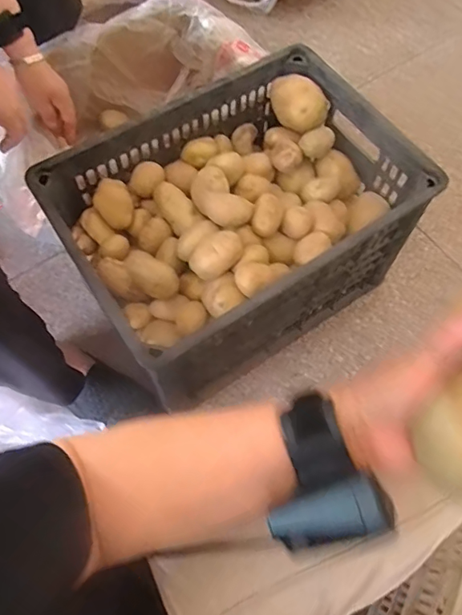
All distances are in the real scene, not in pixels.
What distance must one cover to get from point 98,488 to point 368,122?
2.101 ft

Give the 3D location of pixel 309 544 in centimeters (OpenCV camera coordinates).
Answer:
(4.6, 14.1, 28.2)

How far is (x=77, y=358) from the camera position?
2.473ft

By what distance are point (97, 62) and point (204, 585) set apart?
954mm

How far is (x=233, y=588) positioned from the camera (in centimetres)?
35.2

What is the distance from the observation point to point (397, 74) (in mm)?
1164

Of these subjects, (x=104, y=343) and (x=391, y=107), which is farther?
(x=391, y=107)

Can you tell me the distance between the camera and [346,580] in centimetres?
34.9

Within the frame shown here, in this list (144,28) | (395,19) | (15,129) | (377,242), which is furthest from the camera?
(395,19)

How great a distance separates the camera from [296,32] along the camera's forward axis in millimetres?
1216

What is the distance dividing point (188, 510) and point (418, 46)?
4.270ft

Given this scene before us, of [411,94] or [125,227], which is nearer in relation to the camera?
[125,227]

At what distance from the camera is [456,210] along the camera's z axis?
3.319 ft

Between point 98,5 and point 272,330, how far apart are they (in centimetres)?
95.1

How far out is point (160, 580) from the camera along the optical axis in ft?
1.181

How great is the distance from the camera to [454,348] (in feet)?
0.869

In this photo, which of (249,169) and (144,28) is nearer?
(249,169)

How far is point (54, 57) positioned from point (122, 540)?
92.2 cm

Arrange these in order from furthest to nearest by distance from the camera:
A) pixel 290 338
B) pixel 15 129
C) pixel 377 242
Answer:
pixel 290 338 → pixel 377 242 → pixel 15 129

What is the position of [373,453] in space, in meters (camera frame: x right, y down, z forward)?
(0.088, 0.090, 0.293)

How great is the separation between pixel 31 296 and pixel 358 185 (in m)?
0.618

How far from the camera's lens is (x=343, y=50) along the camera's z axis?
119.6 centimetres

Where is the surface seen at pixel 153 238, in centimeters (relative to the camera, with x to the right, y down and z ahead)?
(-11.6, -10.4, 71.0)
